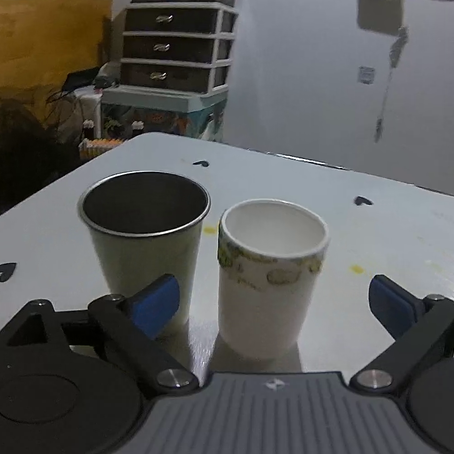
range to the white paper cup near (x=283, y=259) (cm): 17
grip width for the white paper cup near (x=283, y=259) (cm): 6
